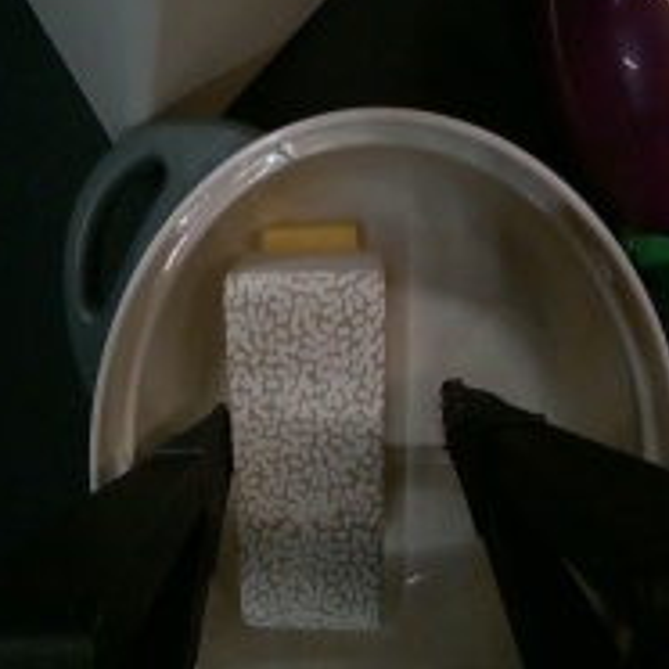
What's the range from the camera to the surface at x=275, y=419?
13 cm
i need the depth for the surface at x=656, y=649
7 cm
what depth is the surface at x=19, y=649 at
7 cm
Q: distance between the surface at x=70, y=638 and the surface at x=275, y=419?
6 cm
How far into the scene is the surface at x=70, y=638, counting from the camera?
7 cm
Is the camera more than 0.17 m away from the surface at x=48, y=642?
Nope
